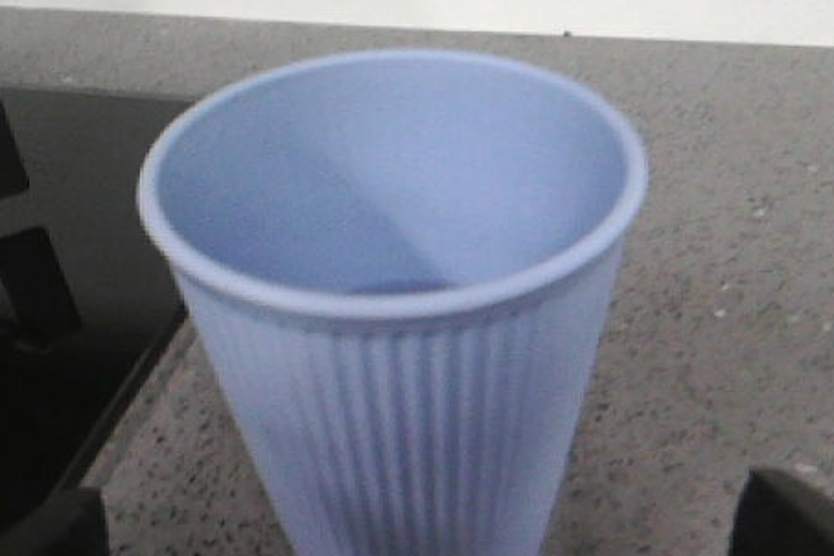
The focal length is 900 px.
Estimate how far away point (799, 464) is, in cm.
23.5
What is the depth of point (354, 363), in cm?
13.2
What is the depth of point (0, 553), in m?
0.094
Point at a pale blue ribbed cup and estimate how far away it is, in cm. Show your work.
Position in the image: (389, 227)
Endpoints: (289, 536), (432, 50)
Apparent size = √((432 - 289)² + (536 - 50)²) = 507 px
Physical size ≈ 10.5 cm
Distance from the camera = focal length · physical size / apparent size = 900 · 10.5 / 507 = 18.6 cm
